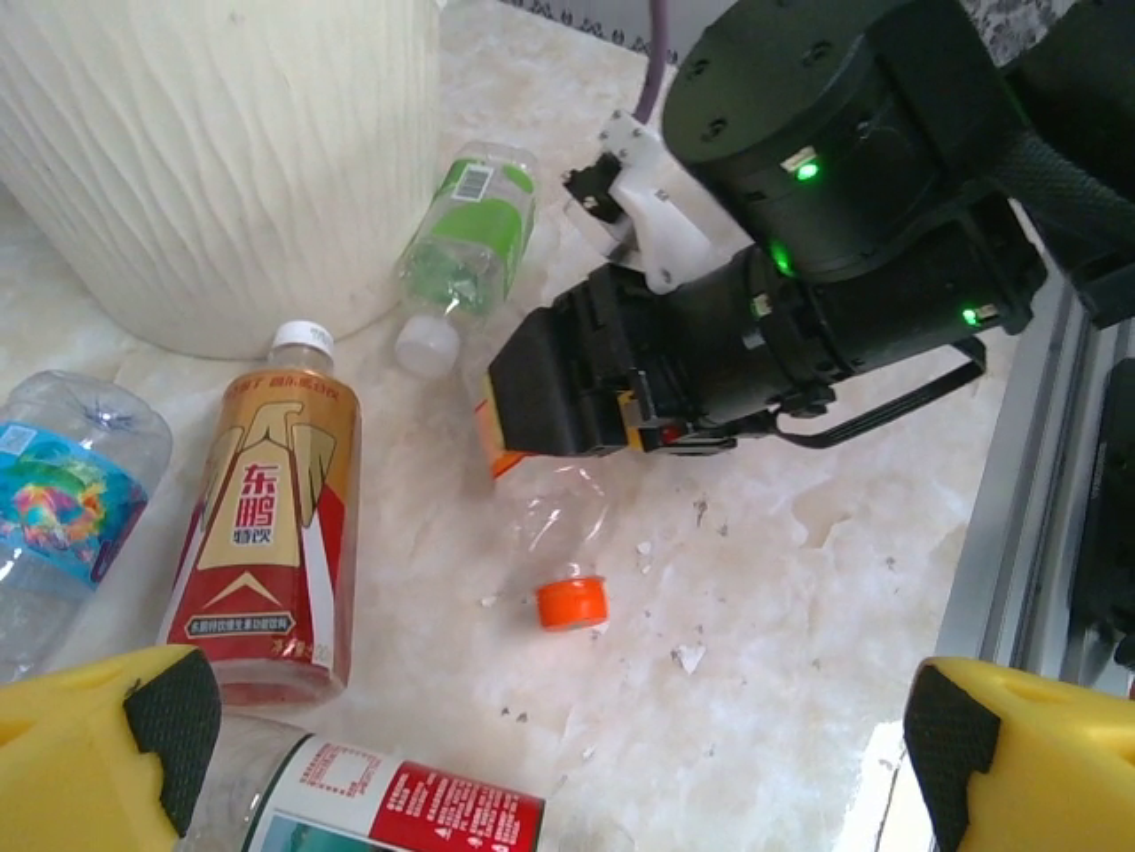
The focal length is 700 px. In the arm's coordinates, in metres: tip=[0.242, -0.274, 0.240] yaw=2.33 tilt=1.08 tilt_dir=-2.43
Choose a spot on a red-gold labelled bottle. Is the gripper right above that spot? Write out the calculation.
Red-gold labelled bottle: at (266, 515)
Spot straight below the gripper: (518, 828)
Gap right in the picture ≈ -0.104 m
Gap up in the picture ≈ 0.107 m
Picture right, in the arm's axes = (cos(yaw), sin(yaw)) = (cos(2.33), sin(2.33)) = (-0.688, 0.725)
Picture up, in the arm's axes = (-sin(yaw), cos(yaw)) = (-0.725, -0.688)
Move = gap right × picture right + gap up × picture up = -0.104 × (-0.688, 0.725) + 0.107 × (-0.725, -0.688) = (-0.006, -0.149) m
Goal = tip + move = (0.242, -0.274) + (-0.006, -0.149) = (0.236, -0.423) m
Length of the move = √((-0.006)² + (-0.149)²) = 0.149 m
Lined up (within 0.02 m)? 0.149 ≥ 0.02, so no
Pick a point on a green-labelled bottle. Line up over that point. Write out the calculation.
Green-labelled bottle: at (465, 231)
Spot straight below the gripper: (518, 828)
Gap right in the picture ≈ -0.040 m
Gap up in the picture ≈ 0.289 m
Picture right, in the arm's axes = (cos(yaw), sin(yaw)) = (cos(2.33), sin(2.33)) = (-0.688, 0.725)
Picture up, in the arm's axes = (-sin(yaw), cos(yaw)) = (-0.725, -0.688)
Move = gap right × picture right + gap up × picture up = -0.040 × (-0.688, 0.725) + 0.289 × (-0.725, -0.688) = (-0.182, -0.228) m
Goal = tip + move = (0.242, -0.274) + (-0.182, -0.228) = (0.060, -0.502) m
Length of the move = √((-0.182)² + (-0.228)²) = 0.292 m
Lined up to begin with (within 0.02 m)? 0.292 ≥ 0.02, so no
